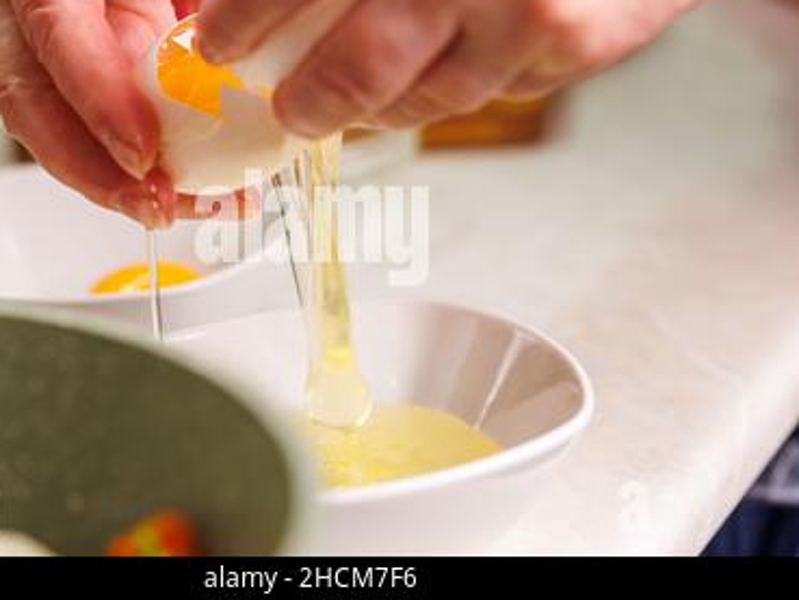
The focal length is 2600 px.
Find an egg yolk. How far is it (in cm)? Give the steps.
Pixel: (141, 278)
Edge pixels: (92, 289), (202, 276)
Size in pixels = sqrt((202 - 92)^2 + (289 - 276)^2) = 111 px
Physical size: about 3.6 cm
Distance from the camera = focal length * physical size / size in pixels = 2600 * 3.6 / 111 = 84.3 cm
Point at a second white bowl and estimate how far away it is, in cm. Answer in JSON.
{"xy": [55, 254], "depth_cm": 91.1}
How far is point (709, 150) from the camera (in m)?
1.054
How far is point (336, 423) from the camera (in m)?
0.745
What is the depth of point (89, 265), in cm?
91.0
